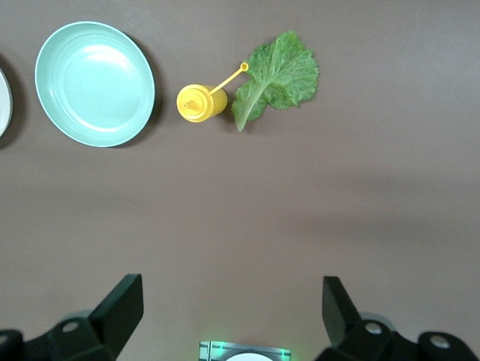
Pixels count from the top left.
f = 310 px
[request] What's the spacing between the jaw tips and the yellow squeeze bottle at 201,102 in centimetres? Number only.
[reply] 26.5
[request] How far does the TCP still need to travel forward to reach the level of the green lettuce leaf at 282,79 in centimetres? Number only.
[reply] 35.1
[request] L/R offset to the green lettuce leaf at 282,79 from the tips in centimetres?
[reply] right: 5.6
[request] What vertical offset, in the gripper frame, lies between the green lettuce leaf at 282,79 and the gripper's approach axis in centimetres?
[reply] up: 16.7
